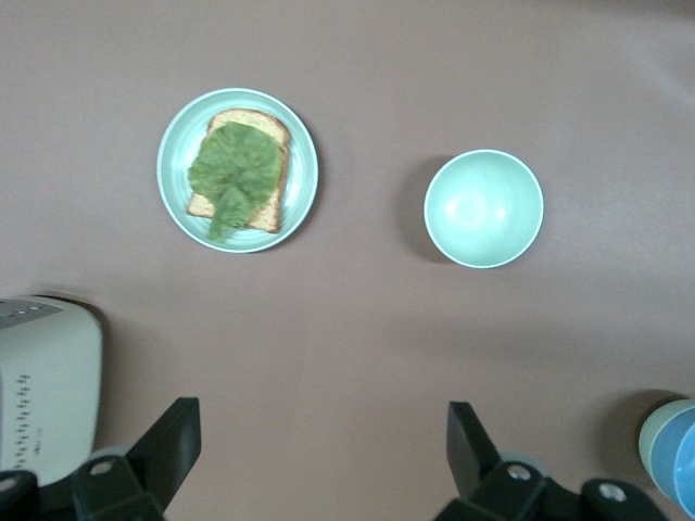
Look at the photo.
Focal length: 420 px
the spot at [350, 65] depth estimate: 52.1 cm.
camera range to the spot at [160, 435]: 12.2 cm.
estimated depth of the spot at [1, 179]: 55.1 cm.
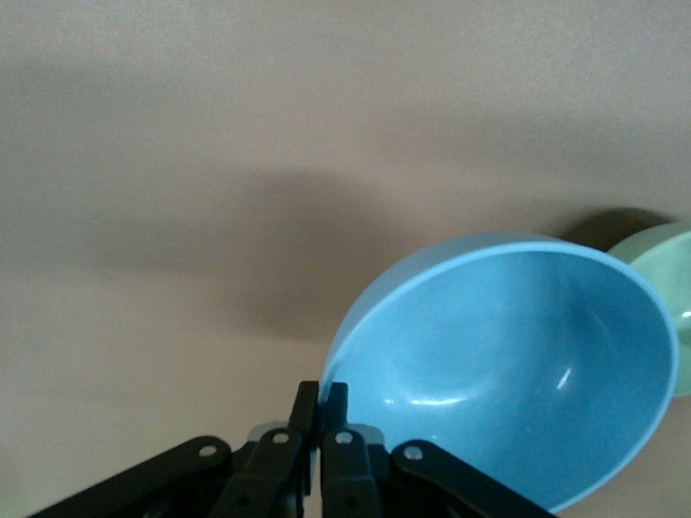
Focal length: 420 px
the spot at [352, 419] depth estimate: 18.7 cm.
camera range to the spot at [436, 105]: 26.9 cm.
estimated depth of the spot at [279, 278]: 32.3 cm.
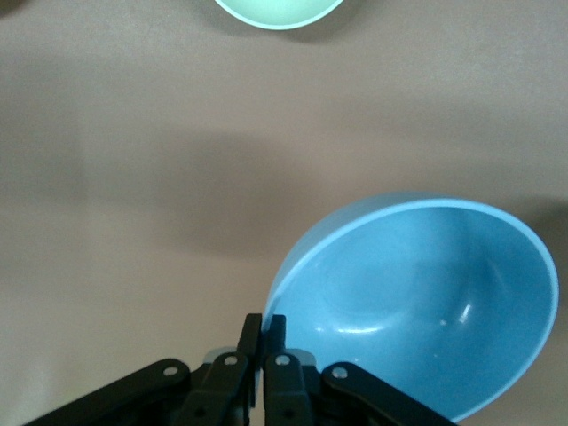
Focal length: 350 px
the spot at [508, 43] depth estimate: 30.4 cm.
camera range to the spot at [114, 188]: 37.4 cm.
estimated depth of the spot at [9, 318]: 45.7 cm.
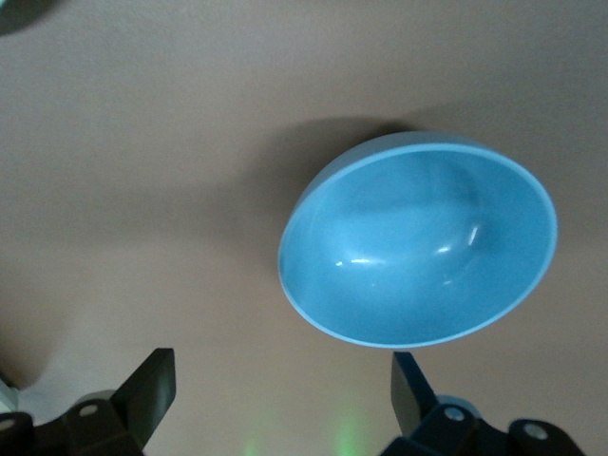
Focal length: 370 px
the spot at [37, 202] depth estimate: 23.6 cm.
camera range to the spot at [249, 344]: 32.4 cm.
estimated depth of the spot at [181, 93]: 19.0 cm.
